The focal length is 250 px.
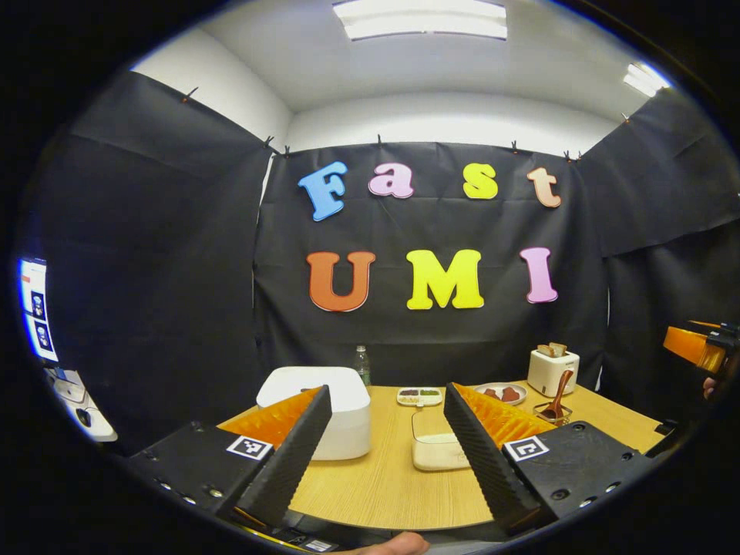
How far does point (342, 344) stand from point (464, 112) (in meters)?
2.006

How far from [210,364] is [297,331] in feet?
1.410

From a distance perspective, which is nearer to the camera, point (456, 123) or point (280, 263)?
point (280, 263)

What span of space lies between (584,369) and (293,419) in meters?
1.113

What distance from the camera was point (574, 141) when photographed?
1016 mm

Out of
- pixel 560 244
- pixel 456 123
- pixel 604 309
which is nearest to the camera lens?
pixel 604 309

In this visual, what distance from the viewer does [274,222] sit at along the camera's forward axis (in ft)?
3.676

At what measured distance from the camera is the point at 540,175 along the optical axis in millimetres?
929

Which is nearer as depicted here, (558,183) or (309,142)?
(558,183)

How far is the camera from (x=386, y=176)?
111.0 cm

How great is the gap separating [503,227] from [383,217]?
54.8 centimetres

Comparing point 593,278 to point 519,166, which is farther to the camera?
point 519,166

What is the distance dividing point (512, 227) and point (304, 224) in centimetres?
96.0

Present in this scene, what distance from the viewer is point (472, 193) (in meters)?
1.008

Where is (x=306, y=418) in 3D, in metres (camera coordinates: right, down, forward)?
(-0.034, 0.080, 0.102)

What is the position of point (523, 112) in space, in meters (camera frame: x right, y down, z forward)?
(1.200, -1.569, 1.276)

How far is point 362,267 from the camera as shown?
1.063 meters

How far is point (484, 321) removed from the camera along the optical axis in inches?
36.42

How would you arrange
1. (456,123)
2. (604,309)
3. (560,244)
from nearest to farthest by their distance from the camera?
(604,309)
(560,244)
(456,123)

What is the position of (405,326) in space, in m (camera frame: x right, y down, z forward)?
(0.146, 0.231, 0.994)

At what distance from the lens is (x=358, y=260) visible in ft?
3.515

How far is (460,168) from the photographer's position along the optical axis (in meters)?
1.036

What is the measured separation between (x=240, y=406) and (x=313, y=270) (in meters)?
0.790
